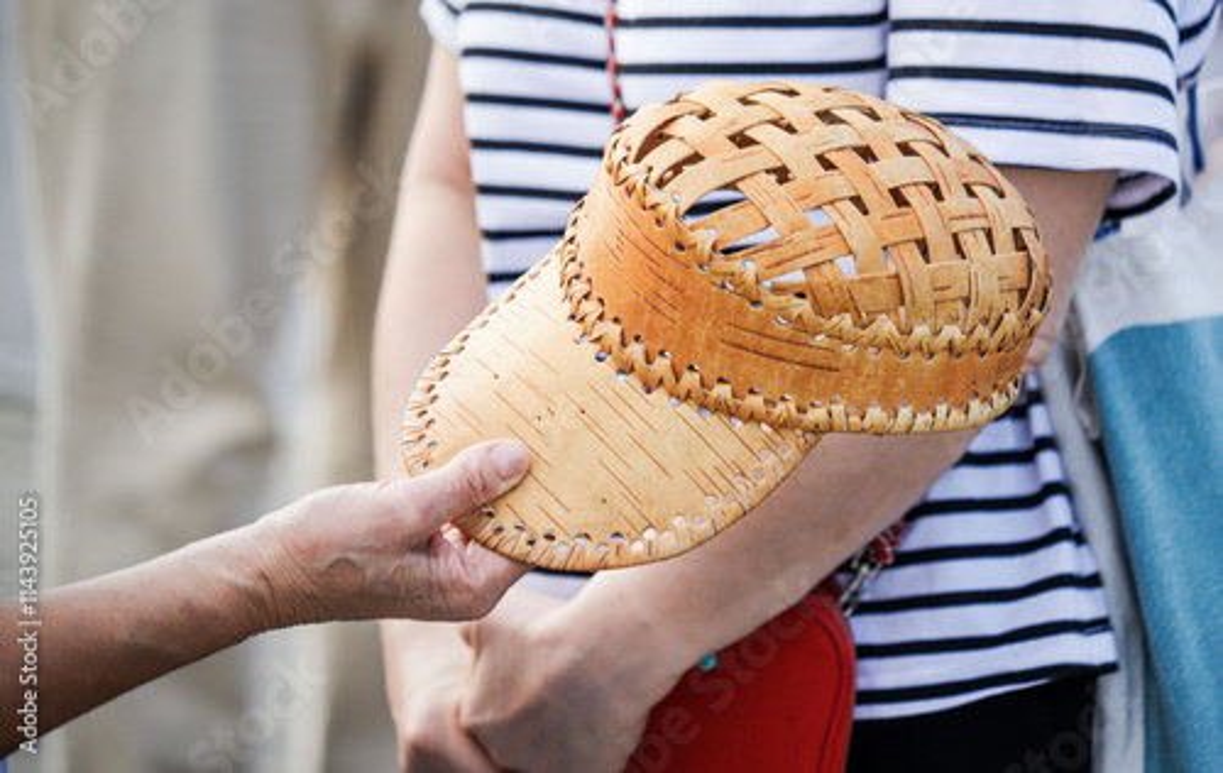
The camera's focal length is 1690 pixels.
How long is the woven birch bark hat at x=737, y=319 in reality? A rough figure will do.
Answer:
27 cm
need width of the woven birch bark hat at x=737, y=319
A rough figure will do.
Answer:
15 cm
Estimate how far from the lens the woven birch bark hat at x=737, y=319 is. A rough figure will do.
Answer:
68 cm
